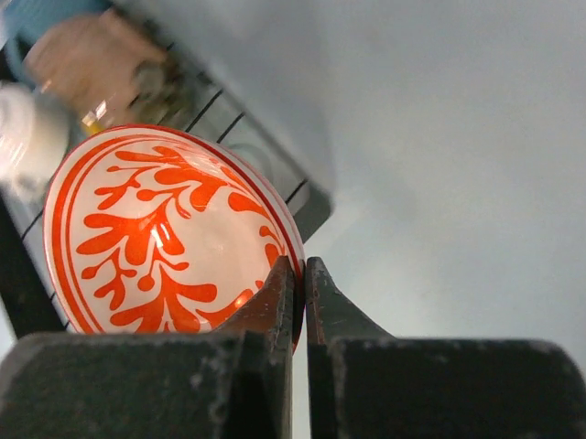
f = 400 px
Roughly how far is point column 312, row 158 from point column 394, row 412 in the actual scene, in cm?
Roughly 31.2 cm.

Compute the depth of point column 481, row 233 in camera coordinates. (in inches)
Roughly 10.7 in from the viewpoint.

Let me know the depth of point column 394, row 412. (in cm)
3.1 cm, roughly.

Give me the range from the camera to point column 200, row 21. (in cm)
Around 41.7 cm.

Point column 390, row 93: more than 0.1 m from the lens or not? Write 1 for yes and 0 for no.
1

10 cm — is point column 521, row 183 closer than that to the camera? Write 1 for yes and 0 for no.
0

